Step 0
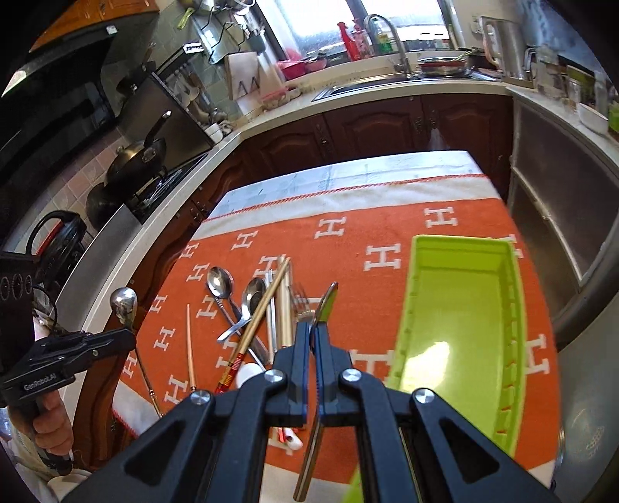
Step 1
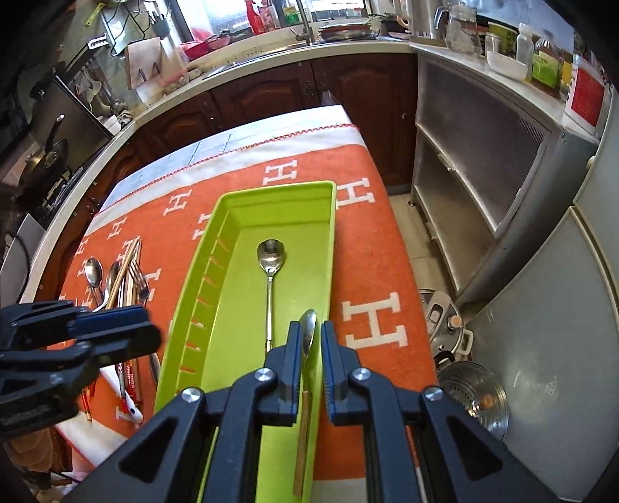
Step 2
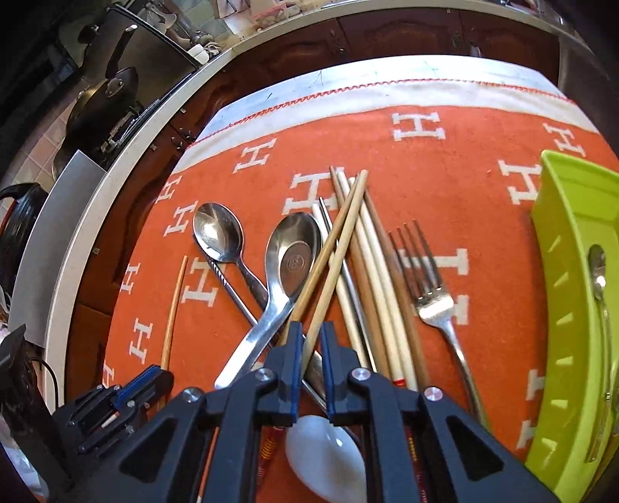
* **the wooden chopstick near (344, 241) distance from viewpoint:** 0.140 metres.
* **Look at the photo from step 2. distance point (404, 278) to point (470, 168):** 0.104 metres.
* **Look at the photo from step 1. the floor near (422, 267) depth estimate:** 0.864 metres.
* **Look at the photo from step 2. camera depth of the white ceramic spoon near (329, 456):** 0.089 metres.
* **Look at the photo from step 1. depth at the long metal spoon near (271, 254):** 0.214 metres.
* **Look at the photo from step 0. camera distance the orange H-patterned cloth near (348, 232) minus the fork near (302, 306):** 0.060 metres.
